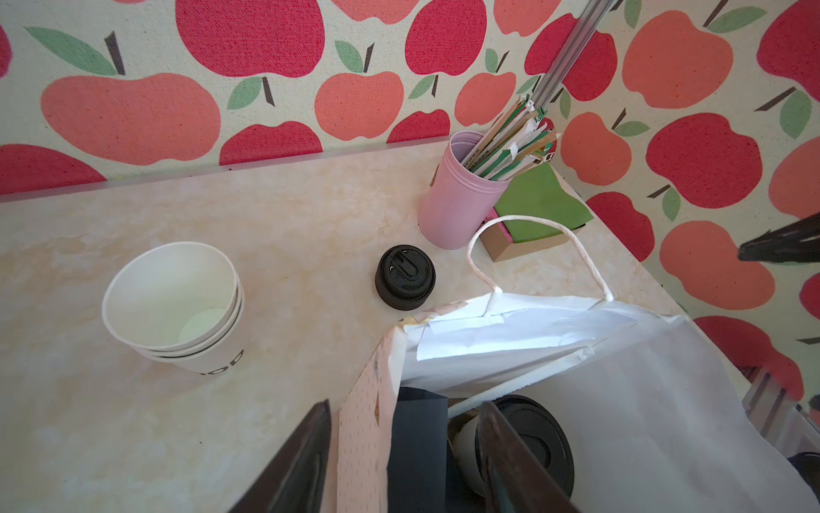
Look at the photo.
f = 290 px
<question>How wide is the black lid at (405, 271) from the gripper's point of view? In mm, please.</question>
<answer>85</answer>
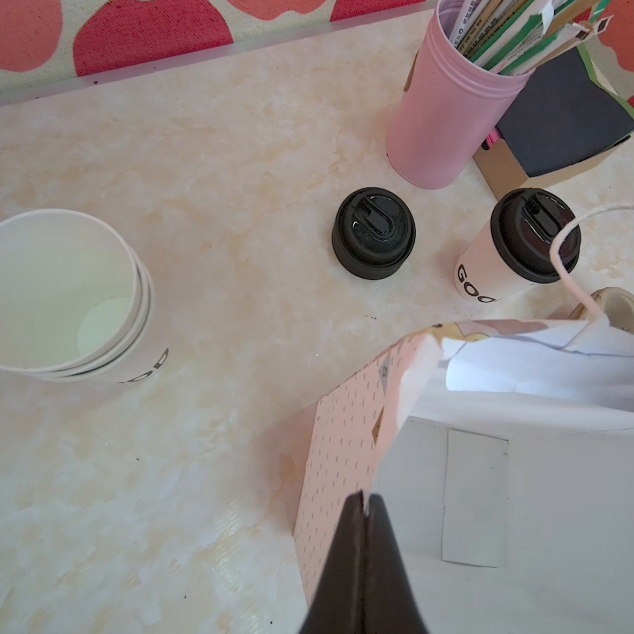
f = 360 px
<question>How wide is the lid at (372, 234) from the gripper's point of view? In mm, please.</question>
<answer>85</answer>
